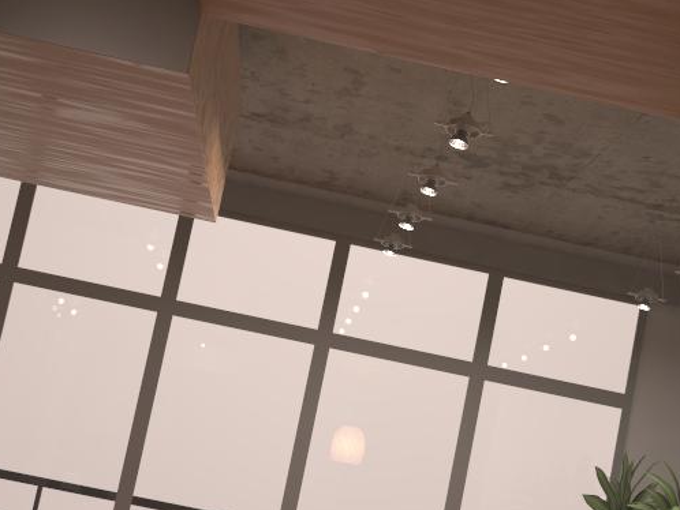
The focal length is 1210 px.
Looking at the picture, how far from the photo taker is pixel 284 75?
5742mm

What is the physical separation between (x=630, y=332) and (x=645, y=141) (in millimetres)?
2518

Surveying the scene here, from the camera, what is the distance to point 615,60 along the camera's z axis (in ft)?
10.2

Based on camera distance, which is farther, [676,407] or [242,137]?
[676,407]

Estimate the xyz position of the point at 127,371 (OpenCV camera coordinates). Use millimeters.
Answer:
(-1340, 739, 7585)

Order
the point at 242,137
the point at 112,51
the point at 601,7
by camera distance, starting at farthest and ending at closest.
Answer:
the point at 242,137 > the point at 112,51 > the point at 601,7

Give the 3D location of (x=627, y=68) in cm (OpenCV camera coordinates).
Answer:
(75, -48, 315)

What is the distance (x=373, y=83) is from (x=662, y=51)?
2.69 m

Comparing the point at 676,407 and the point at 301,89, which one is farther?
the point at 676,407

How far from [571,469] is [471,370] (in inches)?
35.6

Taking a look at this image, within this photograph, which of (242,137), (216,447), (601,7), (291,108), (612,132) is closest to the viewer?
(601,7)

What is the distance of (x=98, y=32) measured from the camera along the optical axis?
11.1 ft

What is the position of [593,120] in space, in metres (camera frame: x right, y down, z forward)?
(1.14, -0.60, 5.47)

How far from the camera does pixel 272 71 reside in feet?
18.8

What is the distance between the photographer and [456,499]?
7.58 meters

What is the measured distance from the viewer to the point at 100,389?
7.56 meters

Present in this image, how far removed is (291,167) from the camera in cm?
745

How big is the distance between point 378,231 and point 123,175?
3134 millimetres

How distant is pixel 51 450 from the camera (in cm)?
747

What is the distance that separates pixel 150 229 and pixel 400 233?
1.60 m

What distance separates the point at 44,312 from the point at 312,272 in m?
1.71

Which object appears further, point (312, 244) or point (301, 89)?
point (312, 244)

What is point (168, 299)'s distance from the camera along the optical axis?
767 cm
